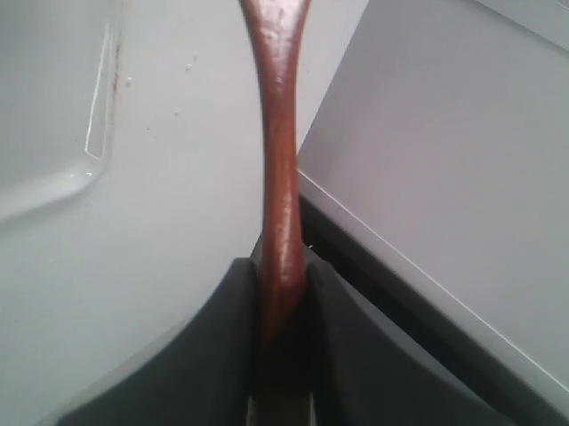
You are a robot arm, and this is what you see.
Query: What is the distance between the camera and the surface at (439, 114)?
(a) 308.1cm (b) 161.7cm (c) 84.9cm
Result: c
Query: Which of the wooden spoon at pixel (278, 169) and the surface at (181, 264) is at the greater distance from the camera?
(a) the surface at (181, 264) (b) the wooden spoon at pixel (278, 169)
Result: a
Query: Which would the camera see as farther away: the surface at (226, 366) or the surface at (49, 405)?
(a) the surface at (49, 405) (b) the surface at (226, 366)
Result: a
Query: What depth does the camera see the surface at (226, 63) at?
(a) 7.8cm (b) 13.1cm (c) 37.5cm (d) 22.2cm
Result: c
Query: Which object lies further away from the lens, the surface at (174, 264) or the surface at (535, 248)?
(a) the surface at (174, 264) (b) the surface at (535, 248)
Result: b
Query: Tell me how far it is between the surface at (226, 366) and the wooden spoon at pixel (278, 169).
(a) 10.2cm (b) 4.7cm (c) 2.2cm
Result: b
Query: How far is the surface at (174, 264) away from the surface at (181, 264)?
(a) 1.6cm (b) 2.7cm
Result: a
